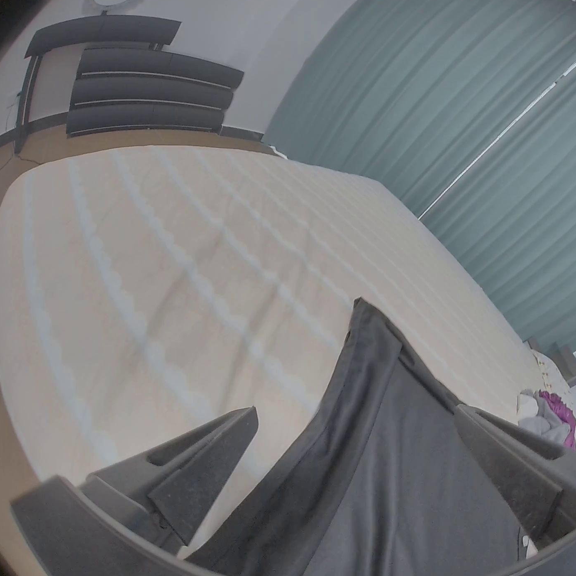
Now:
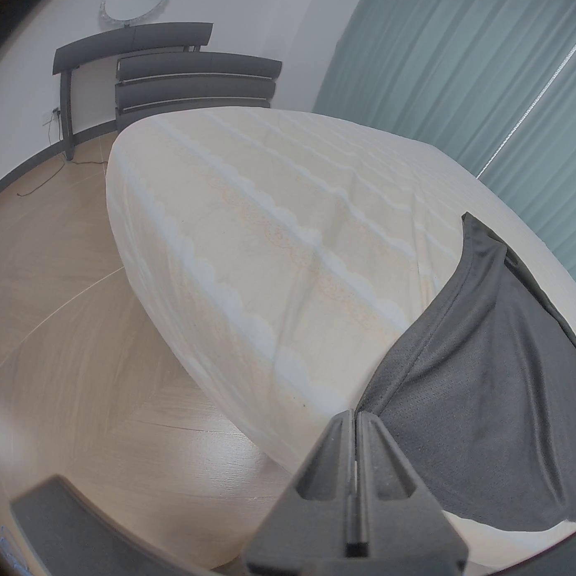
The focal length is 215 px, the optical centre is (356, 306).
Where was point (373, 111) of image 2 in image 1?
[325, 136]
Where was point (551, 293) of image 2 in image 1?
[468, 371]
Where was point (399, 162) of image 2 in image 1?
[294, 219]
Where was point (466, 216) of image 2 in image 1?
[359, 302]
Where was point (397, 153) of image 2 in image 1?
[305, 201]
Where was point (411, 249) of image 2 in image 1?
[213, 406]
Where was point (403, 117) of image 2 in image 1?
[354, 146]
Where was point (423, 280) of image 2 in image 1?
hidden
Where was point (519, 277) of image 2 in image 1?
[415, 378]
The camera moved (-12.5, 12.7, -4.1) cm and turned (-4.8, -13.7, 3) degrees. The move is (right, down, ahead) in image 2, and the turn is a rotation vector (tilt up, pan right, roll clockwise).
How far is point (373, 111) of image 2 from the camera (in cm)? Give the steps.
Same point in image 1: (325, 136)
Lens distortion: too large to triangulate
Estimated depth ≈ 138.4 cm
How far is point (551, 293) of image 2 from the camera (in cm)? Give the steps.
Same point in image 1: (468, 371)
Lens distortion: too large to triangulate
Estimated depth ≈ 41.1 cm
